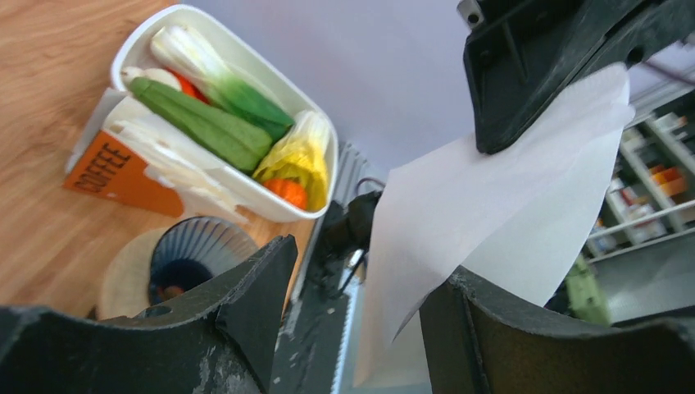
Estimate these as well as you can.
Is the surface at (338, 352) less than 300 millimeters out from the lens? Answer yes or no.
no
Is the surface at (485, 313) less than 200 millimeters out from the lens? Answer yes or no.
yes
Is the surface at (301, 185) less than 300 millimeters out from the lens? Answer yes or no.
no
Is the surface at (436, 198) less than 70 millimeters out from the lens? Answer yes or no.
no
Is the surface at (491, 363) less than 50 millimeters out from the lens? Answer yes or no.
no
